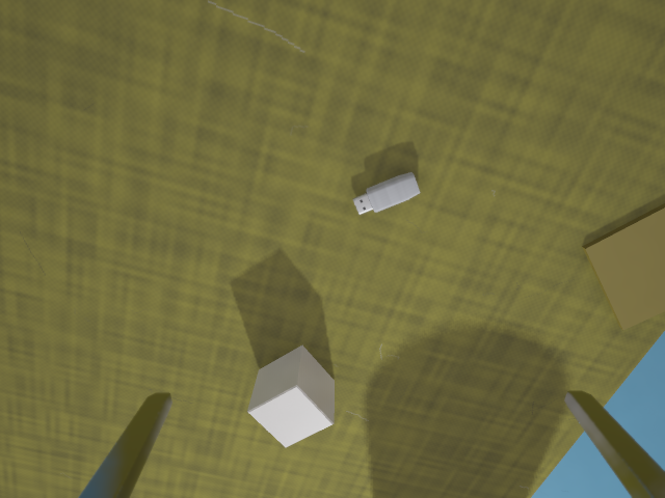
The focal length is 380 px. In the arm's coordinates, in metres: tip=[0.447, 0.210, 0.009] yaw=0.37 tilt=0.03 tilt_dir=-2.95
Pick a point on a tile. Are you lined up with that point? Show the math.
Tile: at (632, 268)
Where the gripper would land: (354, 232)
Gap right in the picture ~ 0.134 m
Gap up in the picture ~ -0.016 m
Picture right, in the arm's axes = (cos(yaw), sin(yaw)) = (cos(0.37), sin(0.37)) = (0.932, 0.362)
Picture up, in the arm's axes = (-sin(yaw), cos(yaw)) = (-0.362, 0.932)
Move = gap right * picture right + gap up * picture up = 0.134 * (0.932, 0.362) + (-0.016) * (-0.362, 0.932) = (0.131, 0.034) m
New position = tip + move = (0.447, 0.210) + (0.131, 0.034) = (0.578, 0.244) m
Length of the move = sqrt(0.131**2 + 0.034**2) = 0.135 m
Lined up (within 0.02 m)? 0.135 >= 0.02, so no
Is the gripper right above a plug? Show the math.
Plug: at (388, 193)
Where the gripper would land: (354, 232)
Gap right in the picture ~ 0.014 m
Gap up in the picture ~ 0.022 m
Picture right, in the arm's axes = (cos(yaw), sin(yaw)) = (cos(0.37), sin(0.37)) = (0.932, 0.362)
Picture up, in the arm's axes = (-sin(yaw), cos(yaw)) = (-0.362, 0.932)
Move = gap right * picture right + gap up * picture up = 0.014 * (0.932, 0.362) + 0.022 * (-0.362, 0.932) = (0.005, 0.026) m
New position = tip + move = (0.447, 0.210) + (0.005, 0.026) = (0.452, 0.236) m
Length of the move = sqrt(0.005**2 + 0.026**2) = 0.026 m
Lined up (within 0.02 m)? 0.026 >= 0.02, so no
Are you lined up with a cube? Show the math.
Cube: at (293, 397)
Where the gripper would land: (354, 232)
Gap right in the picture ~ -0.029 m
Gap up in the picture ~ -0.075 m
Picture right, in the arm's axes = (cos(yaw), sin(yaw)) = (cos(0.37), sin(0.37)) = (0.932, 0.362)
Picture up, in the arm's axes = (-sin(yaw), cos(yaw)) = (-0.362, 0.932)
Move = gap right * picture right + gap up * picture up = -0.029 * (0.932, 0.362) + (-0.075) * (-0.362, 0.932) = (0.000, -0.080) m
New position = tip + move = (0.447, 0.210) + (0.000, -0.080) = (0.447, 0.130) m
Length of the move = sqrt(0.000**2 + (-0.080)**2) = 0.080 m
Lined up (within 0.02 m)? 0.080 >= 0.02, so no
